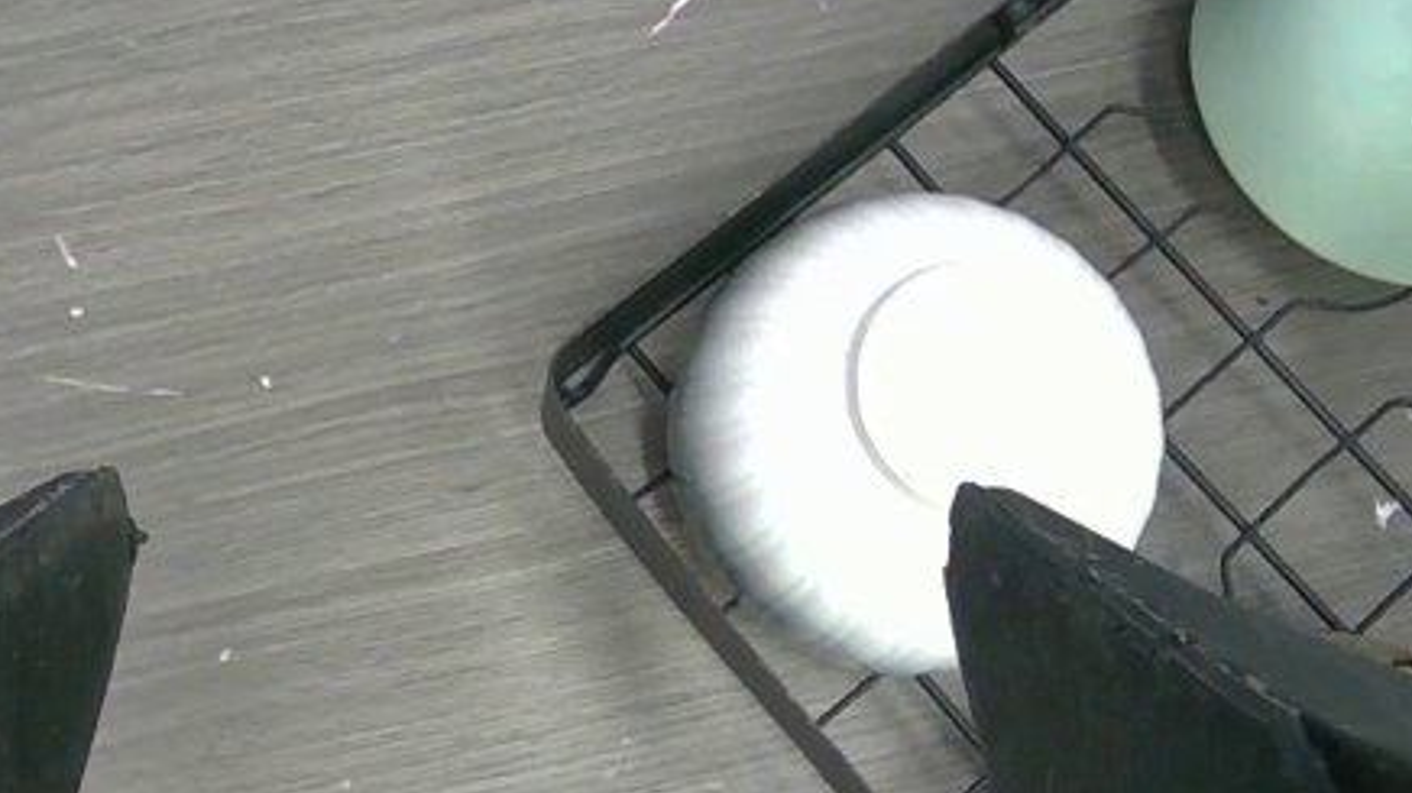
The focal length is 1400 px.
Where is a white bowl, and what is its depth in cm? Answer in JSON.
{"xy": [924, 351], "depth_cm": 29.3}
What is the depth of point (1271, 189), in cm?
36.3
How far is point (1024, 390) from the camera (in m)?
0.293
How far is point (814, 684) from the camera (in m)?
0.368
